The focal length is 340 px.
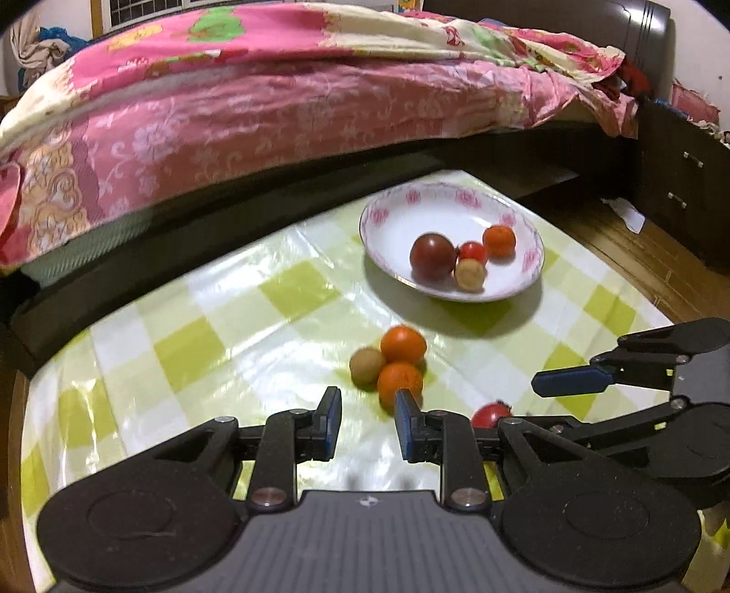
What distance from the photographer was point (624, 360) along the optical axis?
0.503 ft

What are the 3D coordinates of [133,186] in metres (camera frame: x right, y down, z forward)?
(-0.213, -0.119, 0.238)

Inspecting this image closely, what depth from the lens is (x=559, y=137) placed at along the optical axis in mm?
609

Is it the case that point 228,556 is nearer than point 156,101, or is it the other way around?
point 228,556

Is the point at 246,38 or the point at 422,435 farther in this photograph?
the point at 246,38

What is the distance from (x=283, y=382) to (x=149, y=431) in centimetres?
11.3

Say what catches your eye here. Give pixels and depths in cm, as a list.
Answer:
- small tan fruit (367,366): 23.4 cm
- pink floral quilt (273,100): 27.7 cm

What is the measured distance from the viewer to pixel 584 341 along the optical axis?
26.9 cm

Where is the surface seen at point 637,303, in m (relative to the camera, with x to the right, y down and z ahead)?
(0.305, -0.014, 0.295)

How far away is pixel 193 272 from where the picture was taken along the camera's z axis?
0.991ft

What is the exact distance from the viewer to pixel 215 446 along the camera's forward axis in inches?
3.08

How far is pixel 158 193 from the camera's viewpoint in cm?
25.7

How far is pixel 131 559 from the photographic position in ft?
0.11

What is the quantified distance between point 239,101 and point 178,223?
13.2cm

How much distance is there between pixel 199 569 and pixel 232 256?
31.7cm

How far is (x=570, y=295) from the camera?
0.30m

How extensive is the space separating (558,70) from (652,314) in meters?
0.80
